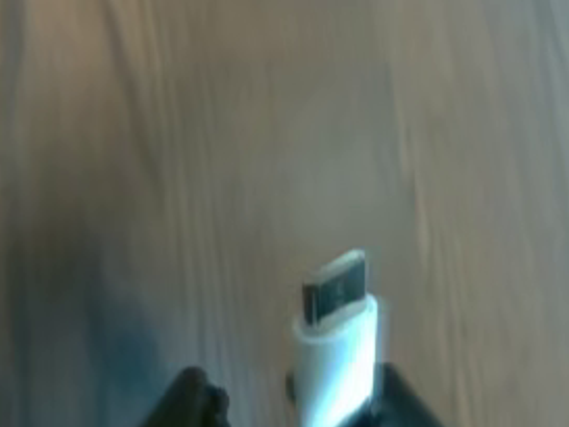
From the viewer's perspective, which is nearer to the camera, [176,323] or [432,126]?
[176,323]

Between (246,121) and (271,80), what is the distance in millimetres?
31

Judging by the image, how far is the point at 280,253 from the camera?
0.351 meters

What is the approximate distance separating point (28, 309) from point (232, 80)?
5.92 inches

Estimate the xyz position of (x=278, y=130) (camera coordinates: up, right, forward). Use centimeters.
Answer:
(4.5, -0.3, 36.0)

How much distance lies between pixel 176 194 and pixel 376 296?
0.143m

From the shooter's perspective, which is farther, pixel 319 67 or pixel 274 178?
pixel 319 67

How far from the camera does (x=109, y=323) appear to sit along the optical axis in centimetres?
28.4

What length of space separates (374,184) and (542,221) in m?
0.203

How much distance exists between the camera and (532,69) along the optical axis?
22.03 inches

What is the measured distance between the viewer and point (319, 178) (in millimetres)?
376

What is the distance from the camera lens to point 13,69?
0.268 meters

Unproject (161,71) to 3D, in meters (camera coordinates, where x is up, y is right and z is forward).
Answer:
(0.067, -0.058, 0.315)

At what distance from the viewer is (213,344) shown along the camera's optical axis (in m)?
0.317

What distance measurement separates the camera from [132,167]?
0.981 feet

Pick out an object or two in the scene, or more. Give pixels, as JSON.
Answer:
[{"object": "white plug", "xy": [336, 348]}]

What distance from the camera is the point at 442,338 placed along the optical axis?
43.2 centimetres

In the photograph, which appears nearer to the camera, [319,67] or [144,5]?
[144,5]
